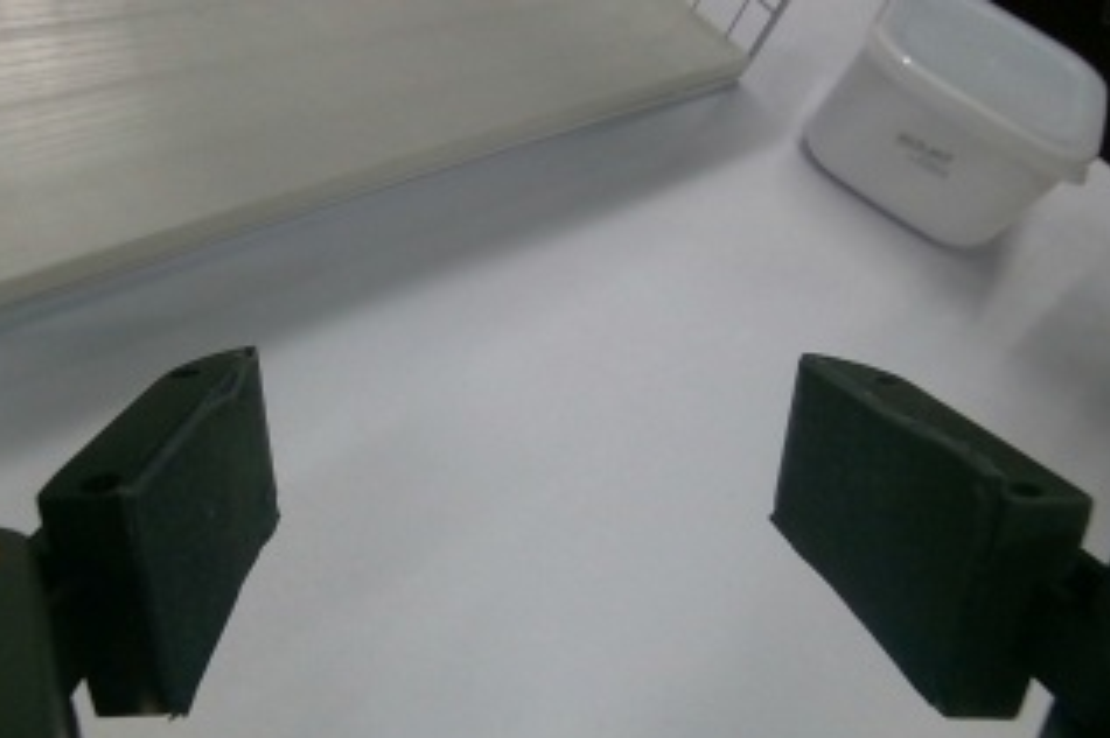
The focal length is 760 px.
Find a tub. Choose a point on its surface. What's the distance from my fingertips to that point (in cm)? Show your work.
Where the fingertips would meet: at (509, 387), depth ≈ 10.8 cm
Tub: at (961, 113), depth ≈ 32.7 cm
Forward = object depth - fingertip depth = 32.7 - 10.8 = 21.9 cm
Right of the fingertips ≈ 20.5 cm
Down from the fingertips ≈ -12.9 cm
Distance = √(forward² + right² + down²) = √(21.9² + 20.5² + (-12.9)²) = 32.7 cm
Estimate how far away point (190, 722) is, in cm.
17.4
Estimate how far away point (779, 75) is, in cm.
42.7
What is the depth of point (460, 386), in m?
0.248
